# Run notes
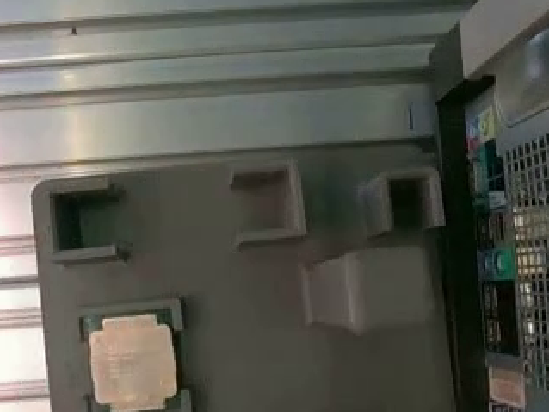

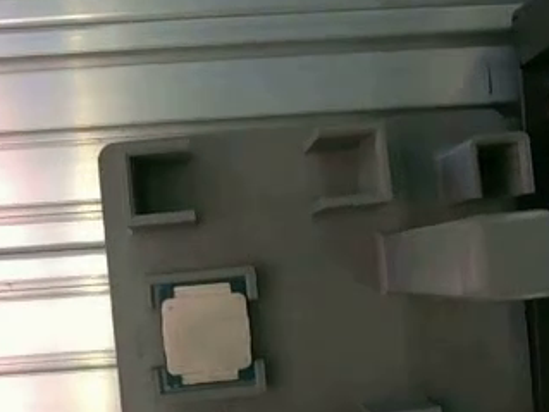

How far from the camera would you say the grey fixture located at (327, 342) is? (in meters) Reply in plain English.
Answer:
The distance from the camera to the grey fixture located at (327, 342) is 0.353 m.
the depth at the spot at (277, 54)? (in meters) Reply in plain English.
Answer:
The depth at the spot at (277, 54) is 0.370 m.
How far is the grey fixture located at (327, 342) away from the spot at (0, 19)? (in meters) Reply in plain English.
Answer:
distance from the grey fixture located at (327, 342) to the spot at (0, 19) is roughly 0.239 m
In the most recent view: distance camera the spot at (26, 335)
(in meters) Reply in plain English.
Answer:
The spot at (26, 335) appears at a camera distance of 0.340 m.
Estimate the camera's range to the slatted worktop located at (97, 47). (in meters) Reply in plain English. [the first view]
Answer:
The slatted worktop located at (97, 47) lies at roughly 0.376 m from the camera.
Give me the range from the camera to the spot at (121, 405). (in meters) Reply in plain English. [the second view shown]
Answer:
The depth of the spot at (121, 405) is 0.337 m.
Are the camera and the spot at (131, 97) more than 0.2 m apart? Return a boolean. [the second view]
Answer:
True
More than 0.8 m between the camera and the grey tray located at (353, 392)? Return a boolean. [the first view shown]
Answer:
False
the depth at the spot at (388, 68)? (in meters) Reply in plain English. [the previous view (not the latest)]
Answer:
The camera sees the spot at (388, 68) at a depth of 0.394 m.
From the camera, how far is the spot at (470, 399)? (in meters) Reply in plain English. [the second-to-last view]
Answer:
The spot at (470, 399) lies at roughly 0.363 m from the camera.
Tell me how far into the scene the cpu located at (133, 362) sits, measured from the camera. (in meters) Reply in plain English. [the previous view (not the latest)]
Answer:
The distance from the camera to the cpu located at (133, 362) comes out to 0.337 m.
